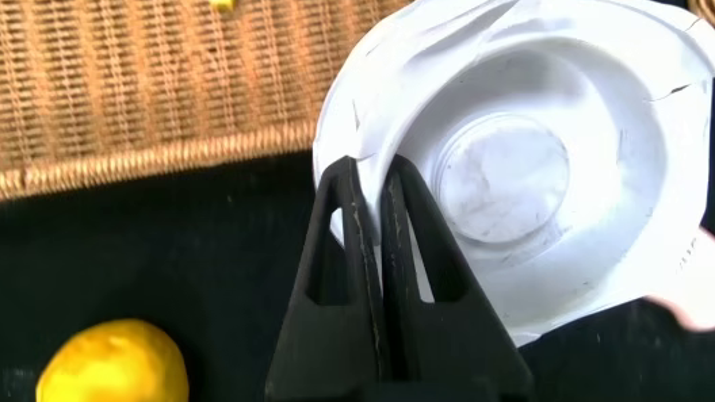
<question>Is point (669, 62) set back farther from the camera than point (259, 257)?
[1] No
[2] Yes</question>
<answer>[1] No</answer>
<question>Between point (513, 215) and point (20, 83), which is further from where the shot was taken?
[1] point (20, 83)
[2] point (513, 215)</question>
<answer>[1] point (20, 83)</answer>
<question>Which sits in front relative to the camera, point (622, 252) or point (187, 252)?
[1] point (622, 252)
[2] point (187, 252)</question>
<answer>[1] point (622, 252)</answer>
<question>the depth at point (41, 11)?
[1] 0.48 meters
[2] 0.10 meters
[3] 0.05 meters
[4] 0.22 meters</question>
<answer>[4] 0.22 meters</answer>
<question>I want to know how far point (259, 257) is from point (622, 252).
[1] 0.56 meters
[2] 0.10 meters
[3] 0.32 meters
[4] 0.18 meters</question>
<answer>[4] 0.18 meters</answer>
